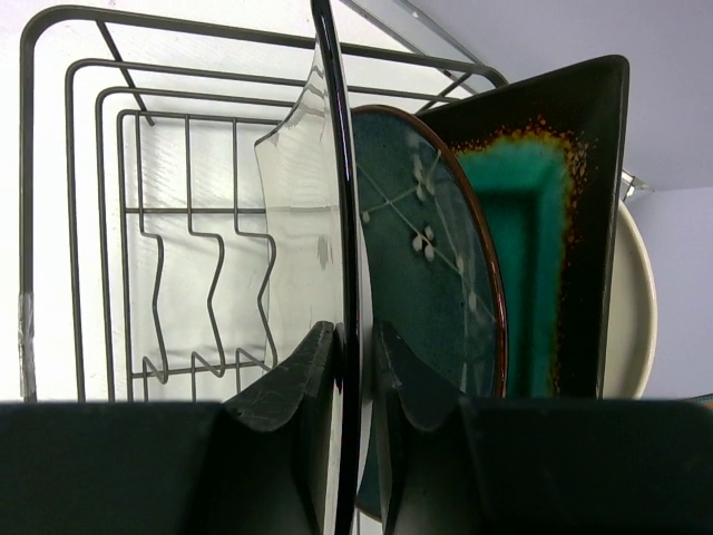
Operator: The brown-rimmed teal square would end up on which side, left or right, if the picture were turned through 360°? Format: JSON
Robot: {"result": "right"}
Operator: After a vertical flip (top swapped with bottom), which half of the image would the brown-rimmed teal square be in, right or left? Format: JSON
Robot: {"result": "right"}
